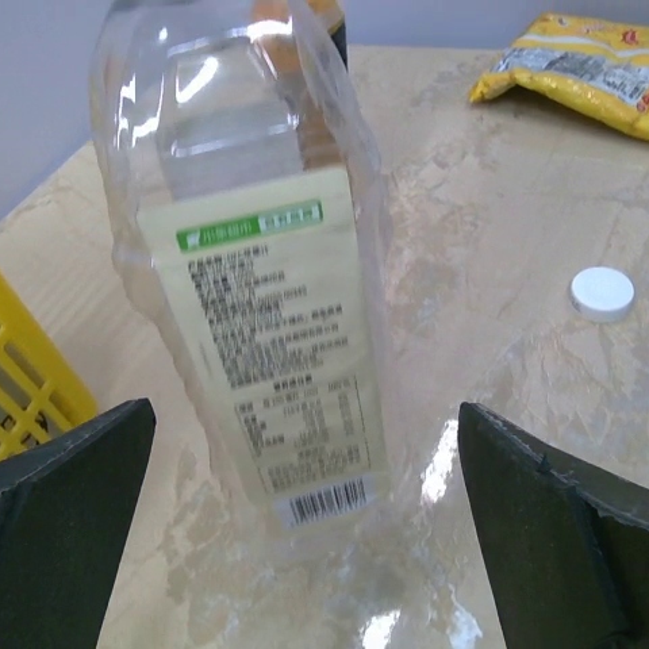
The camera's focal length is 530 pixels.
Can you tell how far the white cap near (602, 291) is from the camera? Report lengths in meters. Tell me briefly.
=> The distance from the camera to the white cap near (602, 291) is 0.352 meters.
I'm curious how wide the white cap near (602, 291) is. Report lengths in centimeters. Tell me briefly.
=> A grasp on the white cap near (602, 291) requires a jaw opening of about 3.9 centimeters.
